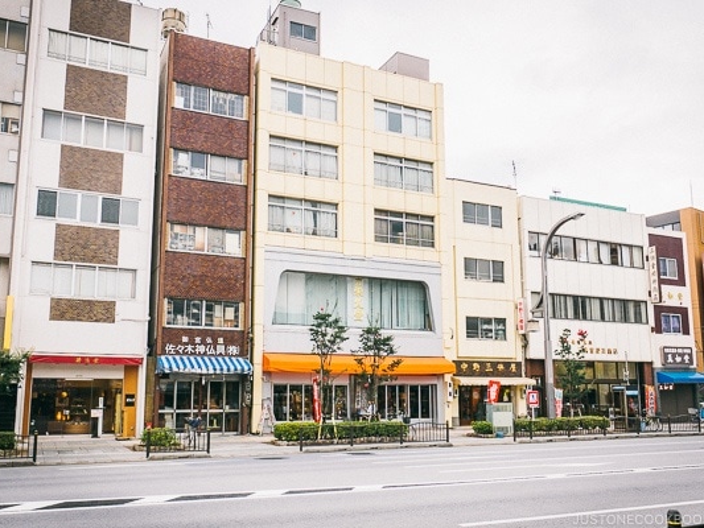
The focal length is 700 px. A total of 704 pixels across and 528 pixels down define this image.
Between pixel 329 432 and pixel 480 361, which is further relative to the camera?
pixel 480 361

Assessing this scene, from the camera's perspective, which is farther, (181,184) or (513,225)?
(513,225)

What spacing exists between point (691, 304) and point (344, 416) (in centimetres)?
3117

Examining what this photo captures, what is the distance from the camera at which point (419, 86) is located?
141 ft

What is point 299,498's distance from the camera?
42.4 ft

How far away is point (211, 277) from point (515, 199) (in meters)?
20.7

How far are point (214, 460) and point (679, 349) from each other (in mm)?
39073

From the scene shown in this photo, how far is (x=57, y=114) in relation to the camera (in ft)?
107

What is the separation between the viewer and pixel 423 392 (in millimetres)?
39605

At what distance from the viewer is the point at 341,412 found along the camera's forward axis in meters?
37.1

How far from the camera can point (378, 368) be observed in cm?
3416

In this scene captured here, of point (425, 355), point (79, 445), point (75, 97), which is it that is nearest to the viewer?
point (79, 445)

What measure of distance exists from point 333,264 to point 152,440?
53.4 feet

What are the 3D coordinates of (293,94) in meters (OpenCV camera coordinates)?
(-3.23, -9.44, 38.93)

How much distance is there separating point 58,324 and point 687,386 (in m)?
43.0

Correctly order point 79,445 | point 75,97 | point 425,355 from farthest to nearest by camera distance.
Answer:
point 425,355
point 75,97
point 79,445

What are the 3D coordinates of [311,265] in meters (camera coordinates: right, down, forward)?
(-2.19, 0.11, 37.43)

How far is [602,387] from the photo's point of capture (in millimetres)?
46234

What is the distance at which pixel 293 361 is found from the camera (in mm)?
34836

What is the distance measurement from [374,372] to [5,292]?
16636 millimetres

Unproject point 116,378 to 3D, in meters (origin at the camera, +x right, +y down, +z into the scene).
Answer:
(-10.81, 5.26, 32.16)

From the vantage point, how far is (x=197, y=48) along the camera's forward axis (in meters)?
36.3

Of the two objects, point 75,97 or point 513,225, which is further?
point 513,225
